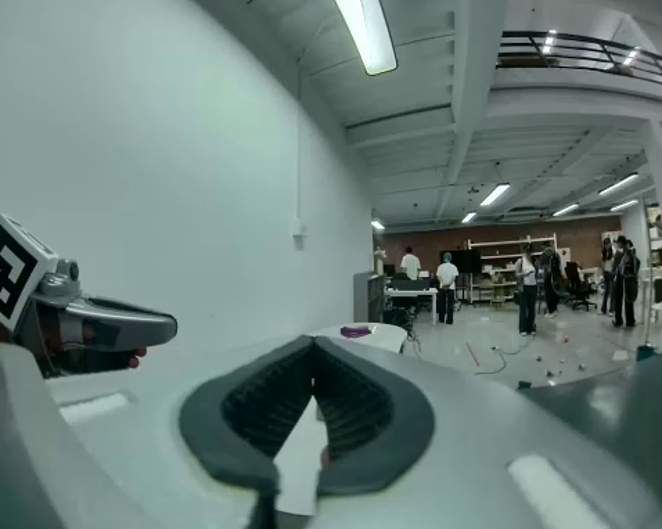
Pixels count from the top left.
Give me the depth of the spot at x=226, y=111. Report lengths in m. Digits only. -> 0.631
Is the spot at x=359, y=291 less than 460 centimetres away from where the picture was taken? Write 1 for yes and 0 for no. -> 1
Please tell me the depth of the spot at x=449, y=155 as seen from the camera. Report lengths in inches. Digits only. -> 100.1
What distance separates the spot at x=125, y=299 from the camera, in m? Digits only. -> 0.393
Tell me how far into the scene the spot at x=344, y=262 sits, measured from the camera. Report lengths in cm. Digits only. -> 182.8
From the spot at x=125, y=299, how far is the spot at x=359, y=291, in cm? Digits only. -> 184.6
